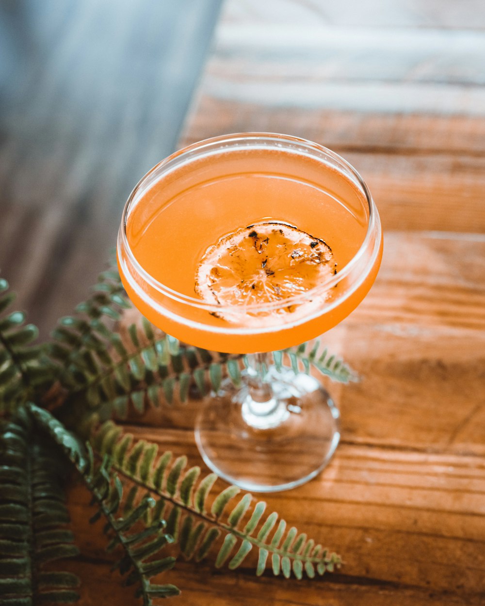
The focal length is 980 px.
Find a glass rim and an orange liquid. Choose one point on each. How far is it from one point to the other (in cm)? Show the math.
Glass rim: pixel (252, 307), depth ≈ 34.8 cm
Orange liquid: pixel (227, 211), depth ≈ 41.1 cm
Difference in the image plane ≈ 4.1 cm
Depth difference = 41.1 - 34.8 = 6.3 cm
Total distance = √(difference in the image plane² + depth difference²) = √(4.1² + 6.3²) = 7.5 cm
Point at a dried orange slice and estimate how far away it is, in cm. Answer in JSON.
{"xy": [263, 266], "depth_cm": 38.4}
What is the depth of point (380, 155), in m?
0.53
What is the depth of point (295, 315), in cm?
36.0
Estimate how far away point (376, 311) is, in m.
0.47
